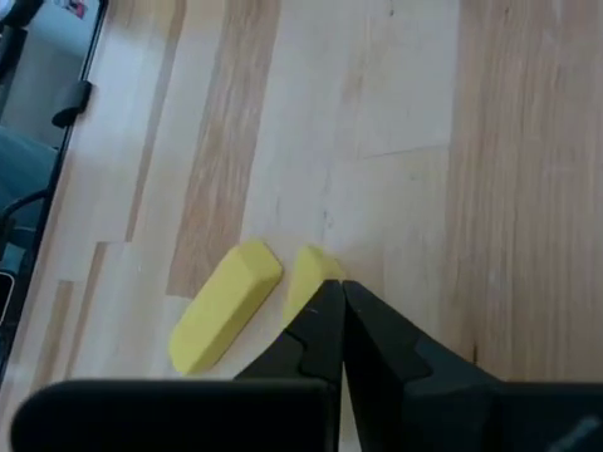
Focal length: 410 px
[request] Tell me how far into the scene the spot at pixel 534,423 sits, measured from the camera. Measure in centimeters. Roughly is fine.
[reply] about 3 cm
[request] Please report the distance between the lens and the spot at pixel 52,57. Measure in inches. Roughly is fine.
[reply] about 115 in
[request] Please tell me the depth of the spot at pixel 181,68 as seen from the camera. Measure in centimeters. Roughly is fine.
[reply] about 25 cm
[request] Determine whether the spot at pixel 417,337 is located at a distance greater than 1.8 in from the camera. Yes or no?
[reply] yes
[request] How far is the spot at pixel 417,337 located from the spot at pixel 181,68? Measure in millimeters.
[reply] about 234 mm
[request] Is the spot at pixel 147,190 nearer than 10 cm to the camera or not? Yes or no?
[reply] no
